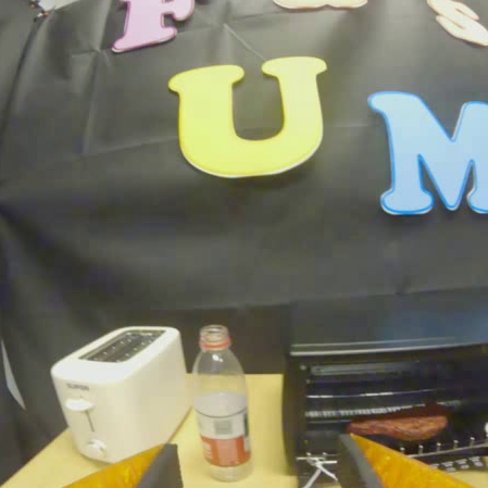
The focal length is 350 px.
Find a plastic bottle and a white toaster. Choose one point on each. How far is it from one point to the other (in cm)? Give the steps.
Plastic bottle: pixel (219, 377), depth ~ 38.1 cm
White toaster: pixel (122, 377), depth ~ 40.7 cm
Gap across the image ~ 12.6 cm
Depth gap = 40.7 - 38.1 = 2.6 cm
Distance = sqrt(gap across the image**2 + depth gap**2) = sqrt(12.6**2 + 2.6**2) = 12.9 cm
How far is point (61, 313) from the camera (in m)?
0.768
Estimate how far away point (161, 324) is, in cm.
76.2
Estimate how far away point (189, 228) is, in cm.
72.0
